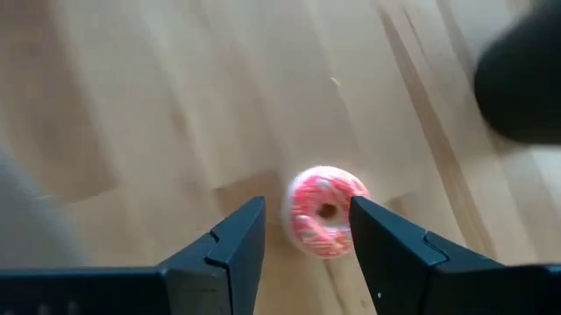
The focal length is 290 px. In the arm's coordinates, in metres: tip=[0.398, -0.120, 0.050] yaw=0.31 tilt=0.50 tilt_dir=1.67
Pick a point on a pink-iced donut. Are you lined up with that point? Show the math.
Pink-iced donut: pixel (322, 189)
Where the gripper would land: (297, 204)
Gap right in the picture ≈ 0.013 m
Gap up in the picture ≈ 0.007 m
Picture right, in the arm's axes = (cos(yaw), sin(yaw)) = (cos(0.31), sin(0.31)) = (0.952, 0.305)
Picture up, in the arm's axes = (-sin(yaw), cos(yaw)) = (-0.305, 0.952)
Move = gap right × picture right + gap up × picture up = 0.013 × (0.952, 0.305) + 0.007 × (-0.305, 0.952) = (0.010, 0.011) m
Goal = tip + move = (0.398, -0.120) + (0.010, 0.011) = (0.408, -0.109) m
Distance to move = √(0.010² + 0.011²) = 0.015 m
Lined up (within 0.02 m)? 0.015 < 0.02, so yes
